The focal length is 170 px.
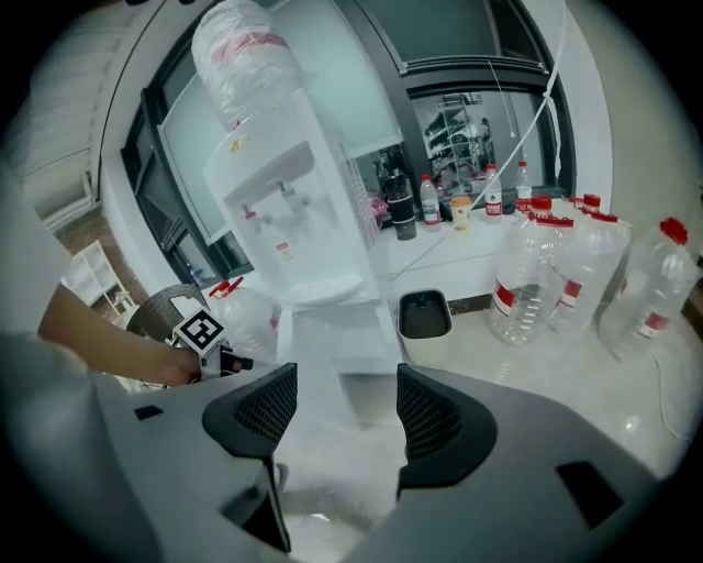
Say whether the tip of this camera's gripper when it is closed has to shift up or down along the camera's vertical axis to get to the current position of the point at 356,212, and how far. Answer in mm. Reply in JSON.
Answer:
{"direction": "up", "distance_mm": 185}

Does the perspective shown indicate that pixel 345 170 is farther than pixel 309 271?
No

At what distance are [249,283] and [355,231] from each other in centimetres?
99.9

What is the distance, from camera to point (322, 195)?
11.85 inches

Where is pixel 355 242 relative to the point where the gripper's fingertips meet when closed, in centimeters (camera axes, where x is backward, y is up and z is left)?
(-20.8, 12.7, -1.4)

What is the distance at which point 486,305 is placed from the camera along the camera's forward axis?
64.1 centimetres

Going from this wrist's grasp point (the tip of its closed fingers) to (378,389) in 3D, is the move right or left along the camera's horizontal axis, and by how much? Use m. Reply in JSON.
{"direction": "right", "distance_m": 0.107}

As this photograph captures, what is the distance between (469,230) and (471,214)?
6.87 inches

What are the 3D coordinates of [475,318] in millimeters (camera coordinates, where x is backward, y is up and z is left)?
(-639, -167, -554)

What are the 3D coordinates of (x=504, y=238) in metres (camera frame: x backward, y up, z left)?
(-0.477, 0.160, -0.566)

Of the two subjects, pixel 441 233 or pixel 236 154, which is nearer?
pixel 236 154

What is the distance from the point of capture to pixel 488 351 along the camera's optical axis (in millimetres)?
506

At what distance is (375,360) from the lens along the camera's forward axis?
575 mm

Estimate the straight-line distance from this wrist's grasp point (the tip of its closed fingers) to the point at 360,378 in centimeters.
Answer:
60.2

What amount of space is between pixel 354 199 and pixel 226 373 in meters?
0.379

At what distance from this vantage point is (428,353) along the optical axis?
20.18 inches

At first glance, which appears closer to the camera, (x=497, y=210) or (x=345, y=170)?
(x=345, y=170)

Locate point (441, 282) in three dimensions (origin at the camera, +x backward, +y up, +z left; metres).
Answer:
(-0.633, -0.004, -0.366)

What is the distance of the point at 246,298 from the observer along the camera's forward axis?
0.712 m

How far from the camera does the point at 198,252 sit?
1365 mm

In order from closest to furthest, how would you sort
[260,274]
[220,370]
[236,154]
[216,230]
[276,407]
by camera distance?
1. [276,407]
2. [220,370]
3. [236,154]
4. [260,274]
5. [216,230]

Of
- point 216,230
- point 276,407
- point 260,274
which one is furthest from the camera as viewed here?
point 216,230

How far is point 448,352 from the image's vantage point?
22.66 inches

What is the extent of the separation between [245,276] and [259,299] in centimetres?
55.1

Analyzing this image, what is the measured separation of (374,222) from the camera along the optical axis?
49.7cm

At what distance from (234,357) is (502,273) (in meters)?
0.759

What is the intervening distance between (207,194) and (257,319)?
1.081 m
